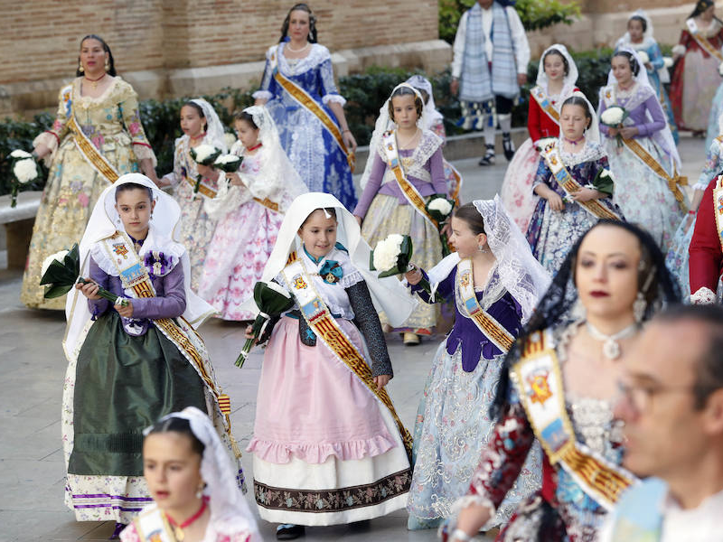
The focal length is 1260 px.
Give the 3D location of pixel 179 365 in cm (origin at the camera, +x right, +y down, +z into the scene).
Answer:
(-79, 41, 546)

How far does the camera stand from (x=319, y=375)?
17.5 ft

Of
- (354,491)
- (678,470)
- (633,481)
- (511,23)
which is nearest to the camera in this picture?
(678,470)

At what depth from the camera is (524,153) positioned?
10.5m

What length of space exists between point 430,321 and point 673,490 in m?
6.31

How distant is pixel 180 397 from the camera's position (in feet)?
17.8

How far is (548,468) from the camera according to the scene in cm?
329

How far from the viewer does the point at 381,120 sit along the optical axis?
352 inches

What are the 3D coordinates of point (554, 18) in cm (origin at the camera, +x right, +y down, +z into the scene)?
(328, -429, 2141)

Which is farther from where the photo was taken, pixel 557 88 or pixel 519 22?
pixel 519 22

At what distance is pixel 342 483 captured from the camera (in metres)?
5.33

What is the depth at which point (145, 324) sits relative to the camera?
5.46m

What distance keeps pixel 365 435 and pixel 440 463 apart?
13.9 inches

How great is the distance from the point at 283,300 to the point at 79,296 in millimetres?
951

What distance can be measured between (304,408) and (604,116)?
5.31 metres

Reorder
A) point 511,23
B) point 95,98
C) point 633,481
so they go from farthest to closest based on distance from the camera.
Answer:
point 511,23, point 95,98, point 633,481

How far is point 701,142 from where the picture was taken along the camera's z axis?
18632 millimetres

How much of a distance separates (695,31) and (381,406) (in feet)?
44.7

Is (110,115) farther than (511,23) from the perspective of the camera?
No

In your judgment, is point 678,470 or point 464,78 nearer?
point 678,470

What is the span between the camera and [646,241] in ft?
10.4

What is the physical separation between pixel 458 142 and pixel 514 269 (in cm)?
1138

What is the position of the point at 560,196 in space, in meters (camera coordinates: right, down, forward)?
(1.29, -0.48, 8.17)
